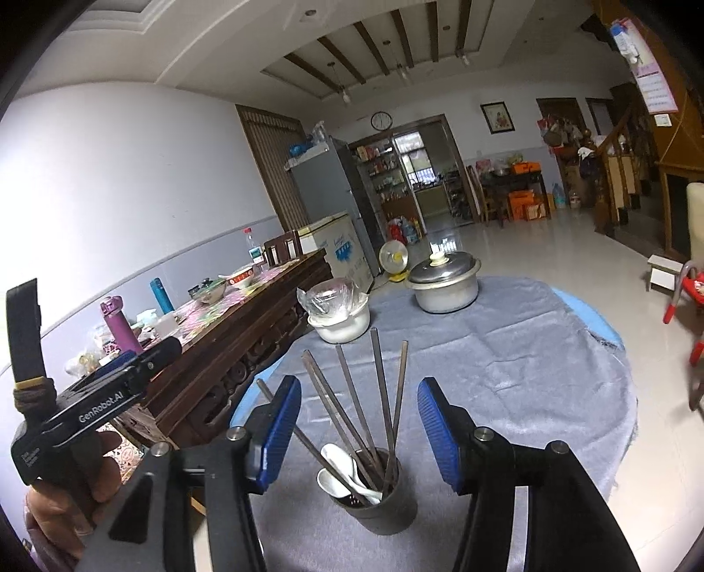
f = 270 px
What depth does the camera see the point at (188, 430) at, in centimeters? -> Approximately 48.0 centimeters.
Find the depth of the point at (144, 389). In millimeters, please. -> About 117 millimeters.
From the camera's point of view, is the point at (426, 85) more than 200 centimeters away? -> Yes.
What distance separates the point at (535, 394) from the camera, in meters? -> About 0.345 meters.
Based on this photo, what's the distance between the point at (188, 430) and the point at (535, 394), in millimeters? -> Roughly 687 millimeters in a straight line.
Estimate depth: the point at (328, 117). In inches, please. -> Close to 155.9 inches.
